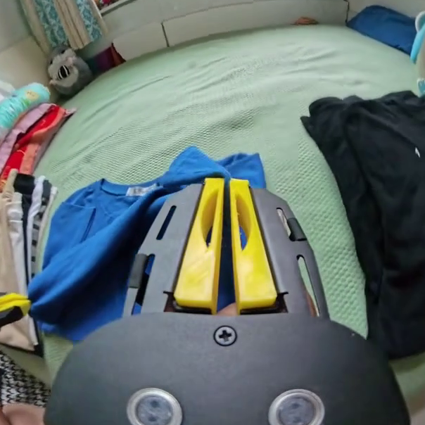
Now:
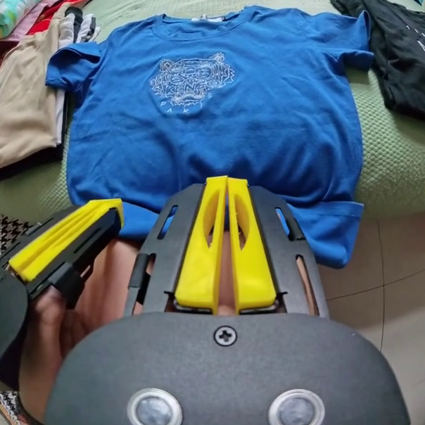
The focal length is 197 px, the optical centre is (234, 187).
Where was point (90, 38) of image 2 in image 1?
[46, 207]
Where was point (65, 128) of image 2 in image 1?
[37, 328]
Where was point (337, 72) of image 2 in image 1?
hidden
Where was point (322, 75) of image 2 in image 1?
hidden
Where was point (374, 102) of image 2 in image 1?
hidden
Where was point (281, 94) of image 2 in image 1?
hidden
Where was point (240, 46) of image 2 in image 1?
hidden
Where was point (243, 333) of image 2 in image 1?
on the gripper
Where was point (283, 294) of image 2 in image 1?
on the gripper
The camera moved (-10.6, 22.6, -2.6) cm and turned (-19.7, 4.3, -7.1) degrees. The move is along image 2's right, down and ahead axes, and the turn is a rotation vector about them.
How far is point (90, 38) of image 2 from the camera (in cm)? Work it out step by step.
In image 1: (46, 207)
Lens distortion: too large to triangulate
Depth by eye ≈ 29.5 cm
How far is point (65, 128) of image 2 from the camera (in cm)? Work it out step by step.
In image 1: (37, 328)
Lens distortion: too large to triangulate
Depth by eye ≈ 23.9 cm
